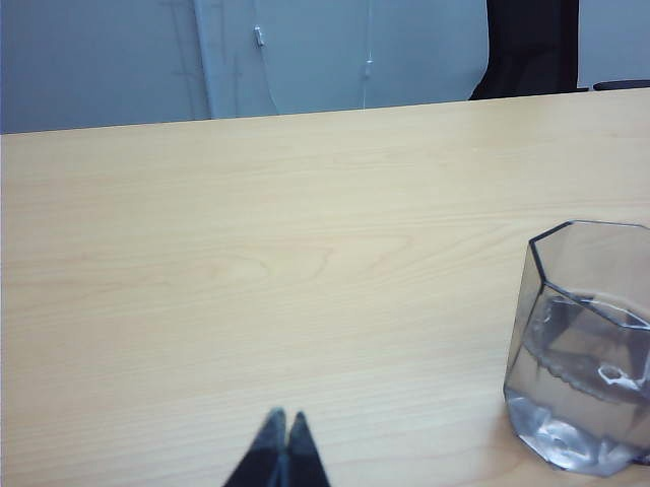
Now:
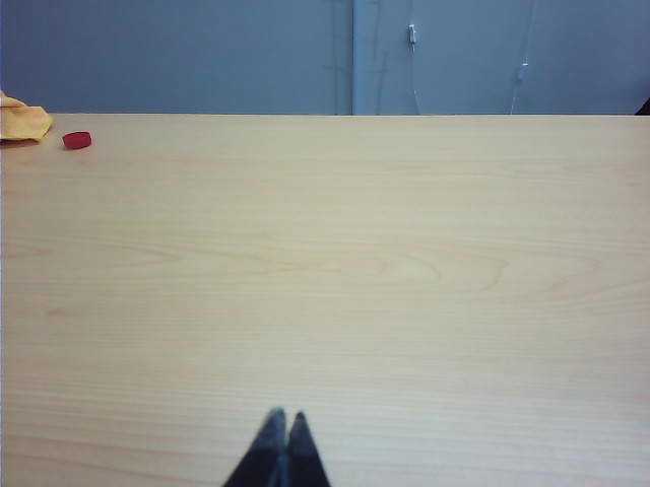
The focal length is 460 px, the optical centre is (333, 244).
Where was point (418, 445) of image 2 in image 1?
[240, 442]
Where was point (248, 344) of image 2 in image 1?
[60, 377]
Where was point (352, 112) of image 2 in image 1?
[211, 117]
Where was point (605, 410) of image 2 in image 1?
[411, 370]
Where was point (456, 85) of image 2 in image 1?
[310, 84]
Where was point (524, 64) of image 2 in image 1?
[369, 61]
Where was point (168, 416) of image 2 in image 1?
out of view
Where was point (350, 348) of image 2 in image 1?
[175, 360]
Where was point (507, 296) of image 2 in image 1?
[331, 281]
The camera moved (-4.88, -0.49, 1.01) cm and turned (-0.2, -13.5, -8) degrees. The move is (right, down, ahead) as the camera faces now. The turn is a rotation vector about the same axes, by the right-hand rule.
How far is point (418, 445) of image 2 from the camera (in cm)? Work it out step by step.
In image 1: (240, 442)
Lens distortion: small
Without the rotation = (240, 442) rotated by (0.2, 13.5, 8) degrees = (324, 428)
Disparity in x = 324 − 418 = -94 px
Pixels from centre = 324 − 333 = -9 px
Depth = (focal length × move right − pixels from centre × move ahead) / disparity = (460 × (-4.88) − (-9) × 1.01) / (-94) = (-2244.8 − (-9.09)) / (-94) = -2235.71 / (-94) = 23.8 cm
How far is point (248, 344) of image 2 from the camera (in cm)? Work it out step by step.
In image 1: (60, 377)
Lens distortion: small
Without the rotation = (60, 377) rotated by (0.2, 13.5, 8) degrees = (177, 334)
Disparity in x = 177 − 248 = -71 px
Pixels from centre = 177 − 333 = -156 px
Depth = (focal length × move right − pixels from centre × move ahead) / disparity = (460 × (-4.88) − (-156) × 1.01) / (-71) = (-2244.8 − (-157.56)) / (-71) = -2087.24 / (-71) = 29.4 cm
